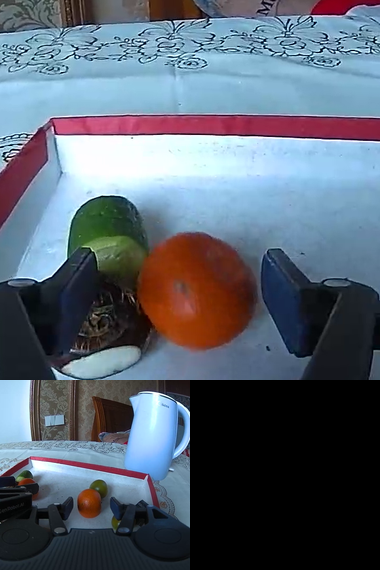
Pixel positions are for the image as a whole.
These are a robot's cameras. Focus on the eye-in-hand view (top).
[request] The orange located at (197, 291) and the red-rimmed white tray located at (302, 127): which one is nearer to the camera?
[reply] orange
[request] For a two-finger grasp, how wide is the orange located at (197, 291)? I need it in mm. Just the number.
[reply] 38
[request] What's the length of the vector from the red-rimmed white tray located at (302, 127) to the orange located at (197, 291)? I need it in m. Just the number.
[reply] 0.133
